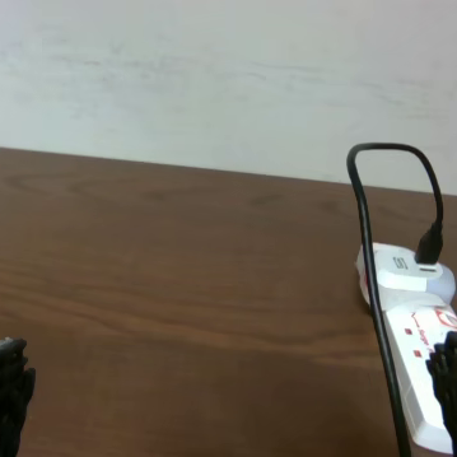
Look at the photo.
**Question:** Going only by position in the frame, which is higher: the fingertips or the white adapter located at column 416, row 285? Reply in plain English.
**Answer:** The white adapter located at column 416, row 285 is higher in the frame.

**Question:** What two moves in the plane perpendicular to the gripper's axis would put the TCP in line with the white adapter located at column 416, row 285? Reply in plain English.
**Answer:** The in-plane displacement from the gripper axis to the white adapter located at column 416, row 285 amounts to 5.9 inches right and 4.1 inches down.

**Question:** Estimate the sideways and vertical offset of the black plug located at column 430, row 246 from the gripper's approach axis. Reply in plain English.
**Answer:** To line the gripper up with the black plug located at column 430, row 246 in its own frame, it should move 6.6 inches right and 3.2 inches down.

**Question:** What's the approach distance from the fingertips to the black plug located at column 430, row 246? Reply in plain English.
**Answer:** In the pointing direction, the distance still to close between the jaws and the black plug located at column 430, row 246 is 8.8 inches.

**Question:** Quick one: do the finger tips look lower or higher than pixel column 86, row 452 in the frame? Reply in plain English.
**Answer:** The finger tips are higher in the frame.

